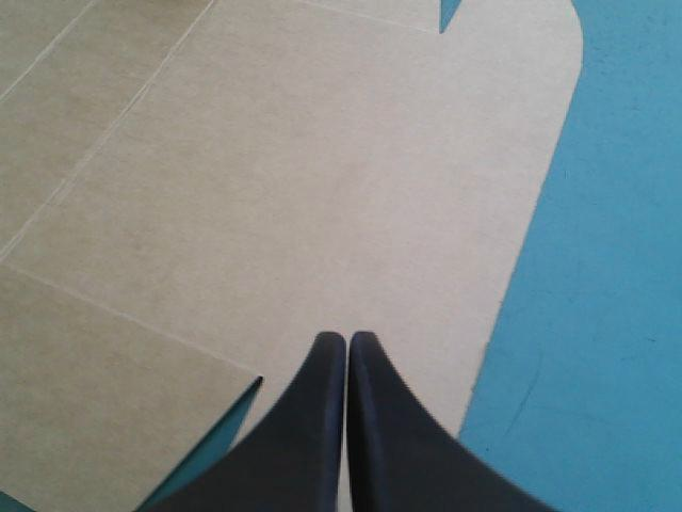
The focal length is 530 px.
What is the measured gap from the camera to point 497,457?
0.252 metres

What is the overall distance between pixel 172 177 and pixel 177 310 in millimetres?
92

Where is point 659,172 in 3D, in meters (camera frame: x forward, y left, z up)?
(0.323, -0.194, 0.036)

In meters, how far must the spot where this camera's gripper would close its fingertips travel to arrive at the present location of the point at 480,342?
0.174

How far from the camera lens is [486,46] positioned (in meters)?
0.381

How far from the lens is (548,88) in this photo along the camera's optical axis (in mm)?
359

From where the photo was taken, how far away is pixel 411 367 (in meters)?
0.273

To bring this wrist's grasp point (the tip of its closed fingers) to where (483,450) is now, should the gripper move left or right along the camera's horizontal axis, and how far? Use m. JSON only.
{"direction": "right", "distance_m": 0.067}

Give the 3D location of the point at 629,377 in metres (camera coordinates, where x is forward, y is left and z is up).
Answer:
(0.267, -0.145, -0.073)

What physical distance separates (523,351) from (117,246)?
0.237 metres

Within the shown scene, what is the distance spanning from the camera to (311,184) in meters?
0.331

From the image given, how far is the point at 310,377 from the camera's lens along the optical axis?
0.096 meters

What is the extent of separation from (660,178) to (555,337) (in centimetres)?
12.6

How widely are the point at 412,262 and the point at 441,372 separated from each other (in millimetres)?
63

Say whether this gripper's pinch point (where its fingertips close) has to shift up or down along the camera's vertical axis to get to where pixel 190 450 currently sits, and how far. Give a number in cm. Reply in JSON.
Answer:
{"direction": "down", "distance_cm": 7.5}

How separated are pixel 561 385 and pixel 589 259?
75 millimetres

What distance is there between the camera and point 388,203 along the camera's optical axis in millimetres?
322

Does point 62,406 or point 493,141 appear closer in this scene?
point 62,406

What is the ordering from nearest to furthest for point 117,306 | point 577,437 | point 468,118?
1. point 577,437
2. point 117,306
3. point 468,118

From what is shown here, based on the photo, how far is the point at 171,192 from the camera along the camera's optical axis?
332 mm

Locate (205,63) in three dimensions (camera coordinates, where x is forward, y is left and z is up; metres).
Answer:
(0.385, 0.098, 0.122)

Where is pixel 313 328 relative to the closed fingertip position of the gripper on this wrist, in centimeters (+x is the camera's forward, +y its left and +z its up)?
(16.3, 1.5, -2.0)

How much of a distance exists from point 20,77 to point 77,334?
0.213 metres

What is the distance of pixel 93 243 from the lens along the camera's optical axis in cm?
31.7

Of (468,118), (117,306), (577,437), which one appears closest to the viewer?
(577,437)

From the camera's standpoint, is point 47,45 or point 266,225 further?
point 47,45

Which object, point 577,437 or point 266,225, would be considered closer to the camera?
point 577,437
